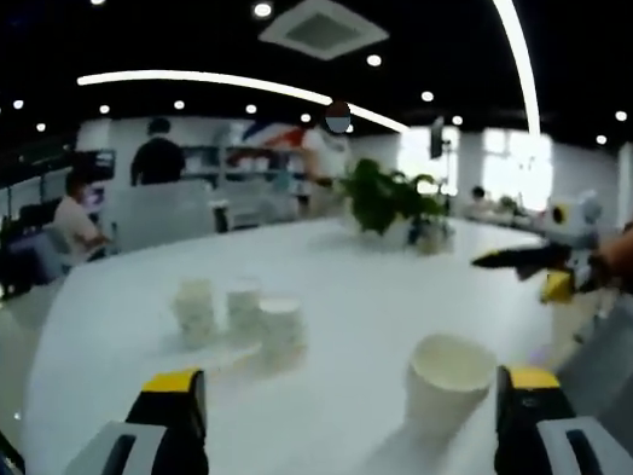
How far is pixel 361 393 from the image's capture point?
0.248m

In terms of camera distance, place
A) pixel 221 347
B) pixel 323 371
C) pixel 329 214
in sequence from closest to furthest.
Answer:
pixel 323 371, pixel 221 347, pixel 329 214

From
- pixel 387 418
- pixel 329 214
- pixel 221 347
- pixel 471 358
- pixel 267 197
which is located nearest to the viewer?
pixel 471 358

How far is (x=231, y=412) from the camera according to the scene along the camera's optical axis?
21.5 cm

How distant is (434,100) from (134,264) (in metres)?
5.630

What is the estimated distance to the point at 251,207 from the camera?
3012mm

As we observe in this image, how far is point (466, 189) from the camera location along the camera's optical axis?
196.88 inches

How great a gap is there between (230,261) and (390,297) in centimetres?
47.2

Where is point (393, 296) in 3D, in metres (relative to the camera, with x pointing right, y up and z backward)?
(0.156, -0.120, -0.500)

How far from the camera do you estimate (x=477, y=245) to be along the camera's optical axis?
3.195ft

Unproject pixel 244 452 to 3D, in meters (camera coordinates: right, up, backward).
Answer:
(-0.072, -0.191, -0.166)

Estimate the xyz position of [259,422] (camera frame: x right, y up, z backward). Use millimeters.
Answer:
(-63, -182, -205)

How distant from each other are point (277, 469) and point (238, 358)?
17.7 cm

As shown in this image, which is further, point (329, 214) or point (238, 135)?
point (238, 135)

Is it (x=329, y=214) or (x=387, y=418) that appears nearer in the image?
(x=387, y=418)

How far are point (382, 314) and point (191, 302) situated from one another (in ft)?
1.025

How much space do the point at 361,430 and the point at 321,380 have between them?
0.088m

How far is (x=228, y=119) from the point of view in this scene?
16.724 feet

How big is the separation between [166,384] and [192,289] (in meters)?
0.274

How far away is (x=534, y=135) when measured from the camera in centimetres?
356.9

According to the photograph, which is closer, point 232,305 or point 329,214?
point 232,305

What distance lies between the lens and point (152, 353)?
0.970 feet

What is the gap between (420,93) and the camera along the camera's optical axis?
167.19 inches
